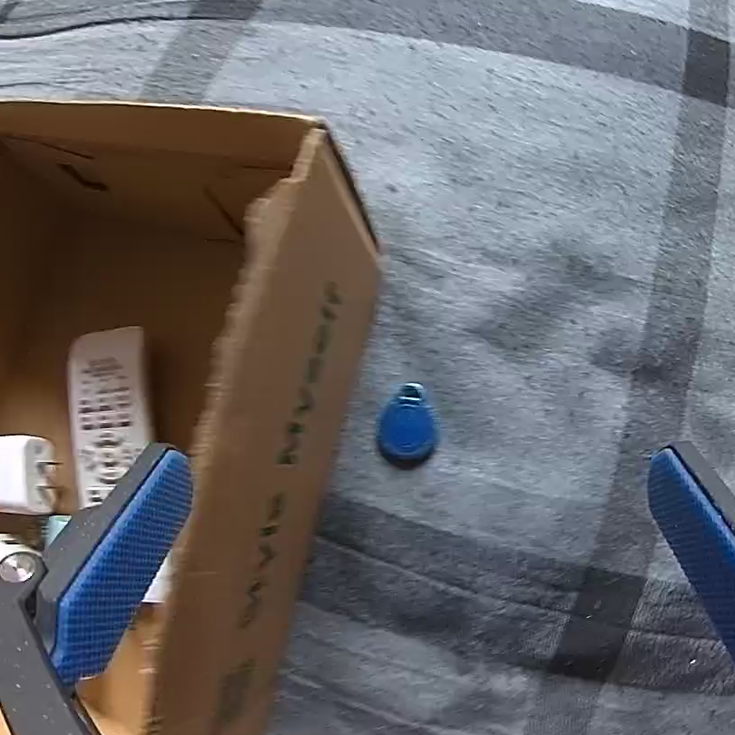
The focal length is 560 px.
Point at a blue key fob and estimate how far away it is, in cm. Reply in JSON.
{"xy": [407, 426], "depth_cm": 23.5}
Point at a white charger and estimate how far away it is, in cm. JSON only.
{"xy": [8, 475], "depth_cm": 21.8}
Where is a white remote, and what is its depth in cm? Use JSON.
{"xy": [108, 402], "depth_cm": 22.9}
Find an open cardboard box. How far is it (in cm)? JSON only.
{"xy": [271, 384], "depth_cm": 15.7}
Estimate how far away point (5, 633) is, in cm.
4.9
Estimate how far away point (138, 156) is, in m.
0.20
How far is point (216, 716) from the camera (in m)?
0.14
